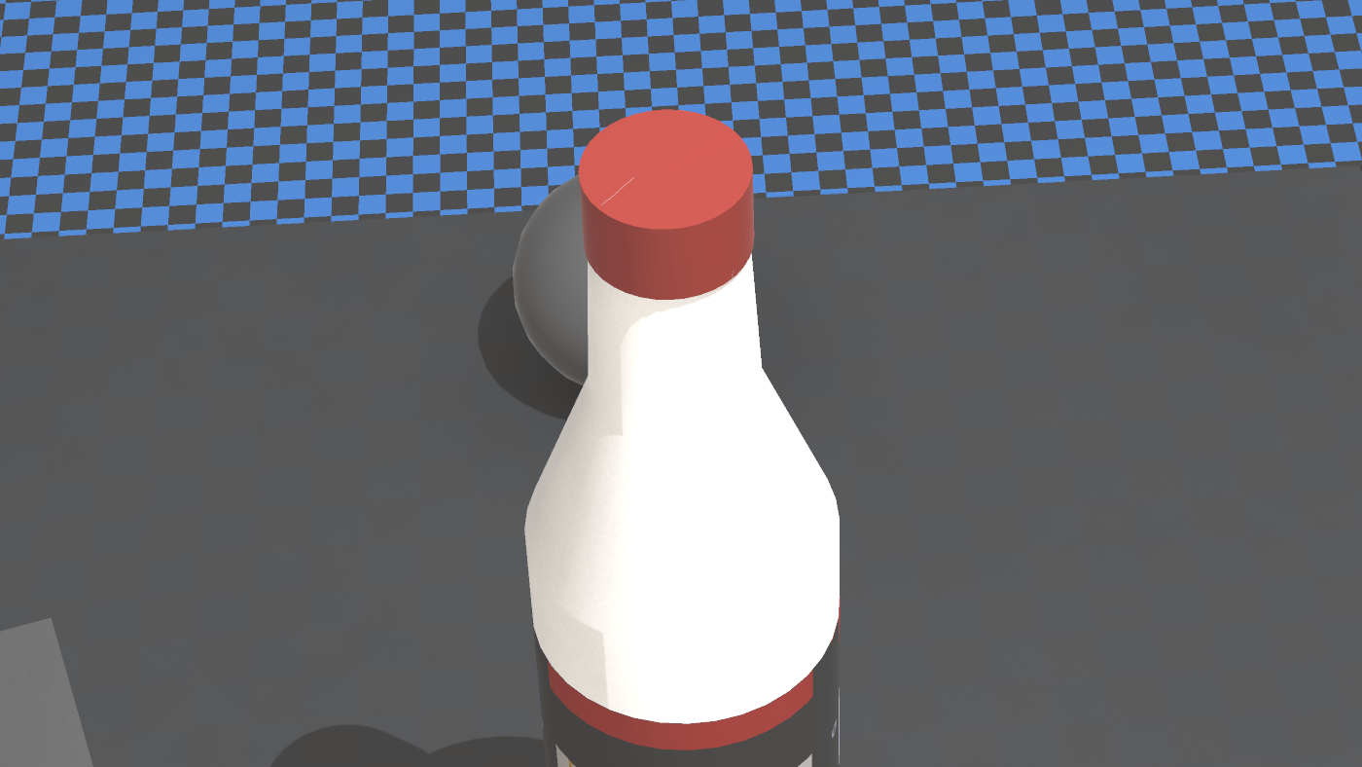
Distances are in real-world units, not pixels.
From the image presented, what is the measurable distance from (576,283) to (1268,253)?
18.7cm

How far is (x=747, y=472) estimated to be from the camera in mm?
669

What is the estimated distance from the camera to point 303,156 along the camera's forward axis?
81.24 inches

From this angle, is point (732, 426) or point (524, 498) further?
point (524, 498)

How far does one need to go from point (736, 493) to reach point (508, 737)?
7.46 inches

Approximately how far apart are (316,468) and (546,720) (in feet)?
0.618

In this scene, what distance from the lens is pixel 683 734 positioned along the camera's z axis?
700mm

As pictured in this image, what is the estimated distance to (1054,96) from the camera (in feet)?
6.819

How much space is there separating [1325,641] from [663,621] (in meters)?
0.233

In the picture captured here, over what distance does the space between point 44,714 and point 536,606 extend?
218 millimetres

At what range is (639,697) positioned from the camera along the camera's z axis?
694 mm

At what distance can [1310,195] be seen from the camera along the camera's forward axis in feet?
3.135

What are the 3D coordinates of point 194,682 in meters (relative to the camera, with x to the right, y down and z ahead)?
(-0.113, 0.069, 0.856)

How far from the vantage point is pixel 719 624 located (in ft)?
2.229

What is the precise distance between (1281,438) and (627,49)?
1249mm

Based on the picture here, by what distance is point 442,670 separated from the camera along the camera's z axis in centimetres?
85.6

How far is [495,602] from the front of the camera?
2.853ft

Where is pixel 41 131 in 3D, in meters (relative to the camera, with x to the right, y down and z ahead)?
(-0.362, -0.142, 2.084)

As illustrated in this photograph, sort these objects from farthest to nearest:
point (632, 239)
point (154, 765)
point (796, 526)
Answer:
point (154, 765)
point (796, 526)
point (632, 239)

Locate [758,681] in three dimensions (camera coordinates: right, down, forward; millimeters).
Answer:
(15, 56, 694)

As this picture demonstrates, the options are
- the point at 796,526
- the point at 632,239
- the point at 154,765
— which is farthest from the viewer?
the point at 154,765

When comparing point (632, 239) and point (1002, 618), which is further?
point (1002, 618)

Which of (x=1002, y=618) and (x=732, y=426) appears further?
(x=1002, y=618)
